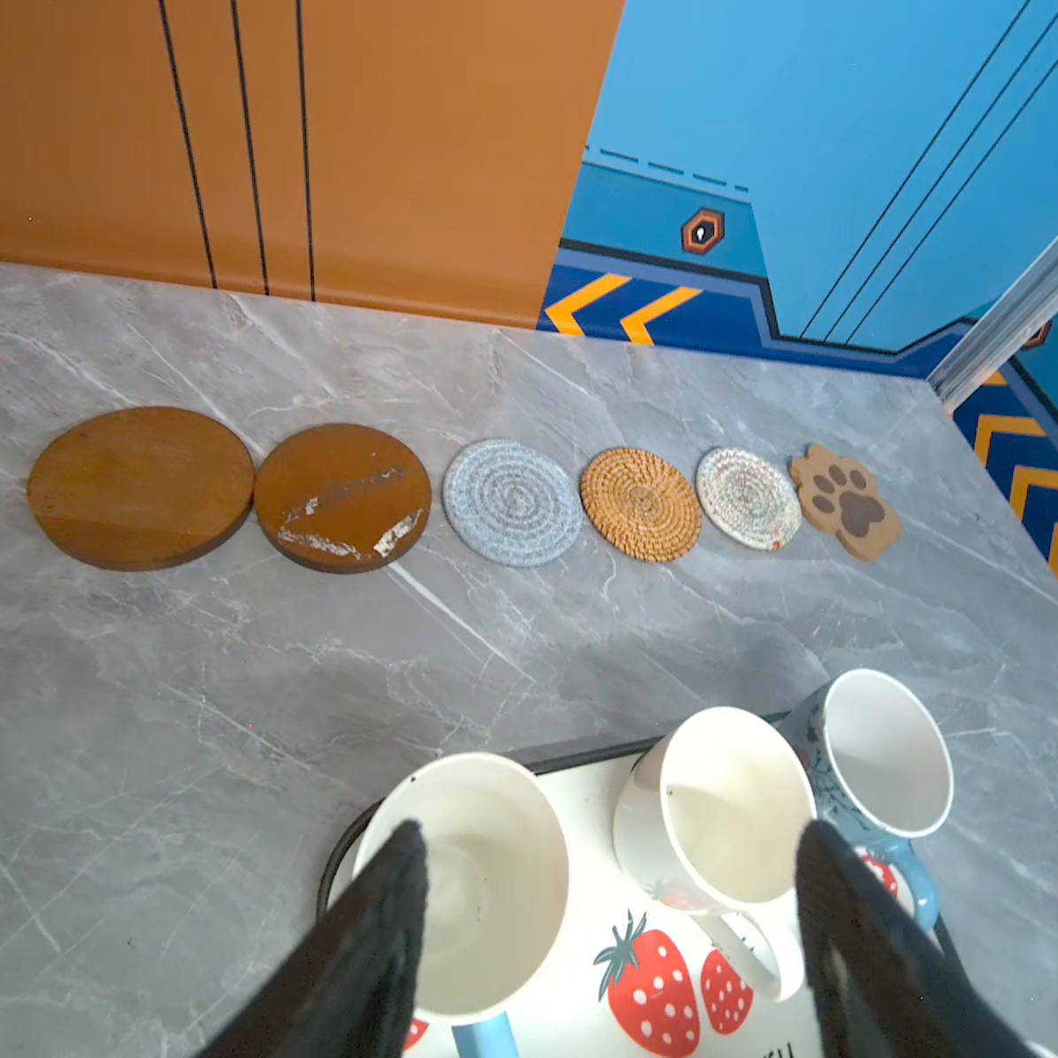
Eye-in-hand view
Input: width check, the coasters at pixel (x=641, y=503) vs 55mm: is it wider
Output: Yes
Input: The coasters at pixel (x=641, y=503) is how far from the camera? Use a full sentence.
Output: The camera sees the coasters at pixel (x=641, y=503) at a depth of 49.3cm.
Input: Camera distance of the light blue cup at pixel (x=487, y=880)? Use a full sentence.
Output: In camera coordinates, the light blue cup at pixel (x=487, y=880) has a depth of 30.0cm.
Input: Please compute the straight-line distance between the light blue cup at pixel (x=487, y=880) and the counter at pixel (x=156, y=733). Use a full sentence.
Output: The light blue cup at pixel (x=487, y=880) and the counter at pixel (x=156, y=733) sit about 18.2cm from each other.
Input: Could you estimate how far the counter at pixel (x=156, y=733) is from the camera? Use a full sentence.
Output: The range from the camera to the counter at pixel (x=156, y=733) is 30.2cm.
